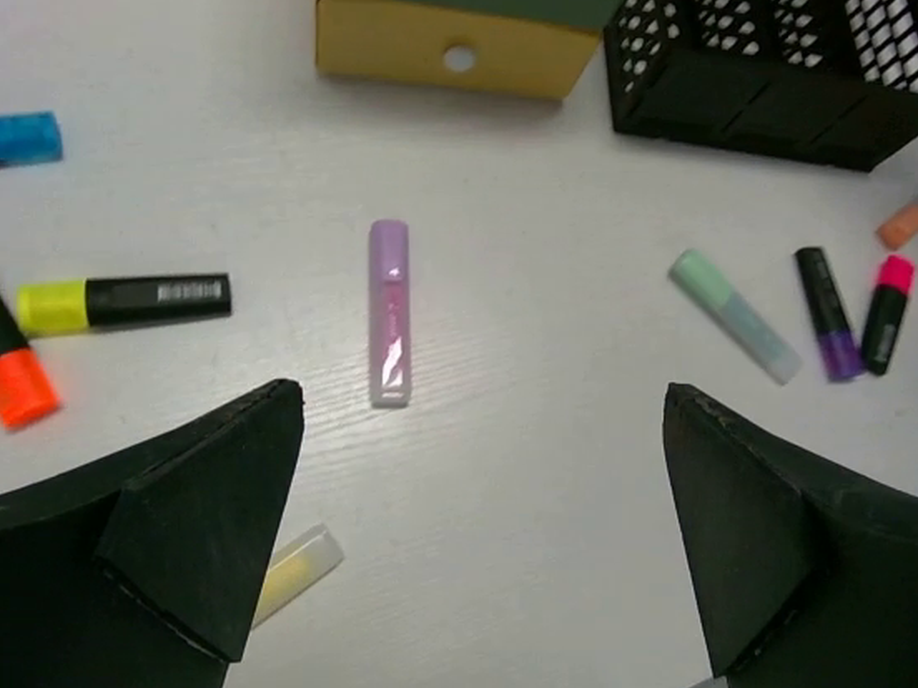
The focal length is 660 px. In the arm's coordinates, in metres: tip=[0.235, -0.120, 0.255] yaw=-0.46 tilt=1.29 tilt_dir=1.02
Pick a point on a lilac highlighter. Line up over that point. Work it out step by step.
Lilac highlighter: at (389, 334)
Going straight down, the gripper lands at: (363, 510)
Error right in the picture ≈ 0.005 m
Error up in the picture ≈ 0.101 m
Picture right, in the arm's axes = (cos(yaw), sin(yaw)) = (cos(-0.46), sin(-0.46)) = (0.896, -0.444)
Picture up, in the arm's axes = (-sin(yaw), cos(yaw)) = (0.444, 0.896)
Move = error right × picture right + error up × picture up = 0.005 × (0.896, -0.444) + 0.101 × (0.444, 0.896) = (0.049, 0.088) m
Goal = tip + move = (0.235, -0.120) + (0.049, 0.088) = (0.284, -0.032) m
Length of the move = √(0.049² + 0.088²) = 0.101 m
Lined up before moving (within 0.02 m)? 0.101 ≥ 0.02, so no
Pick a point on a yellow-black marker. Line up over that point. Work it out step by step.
Yellow-black marker: at (125, 301)
Going straight down, the gripper lands at: (363, 510)
Error right in the picture ≈ -0.140 m
Error up in the picture ≈ 0.102 m
Picture right, in the arm's axes = (cos(yaw), sin(yaw)) = (cos(-0.46), sin(-0.46)) = (0.896, -0.444)
Picture up, in the arm's axes = (-sin(yaw), cos(yaw)) = (0.444, 0.896)
Move = error right × picture right + error up × picture up = -0.140 × (0.896, -0.444) + 0.102 × (0.444, 0.896) = (-0.080, 0.154) m
Goal = tip + move = (0.235, -0.120) + (-0.080, 0.154) = (0.155, 0.034) m
Length of the move = √((-0.080)² + 0.154²) = 0.174 m
Lined up before moving (within 0.02 m)? 0.174 ≥ 0.02, so no
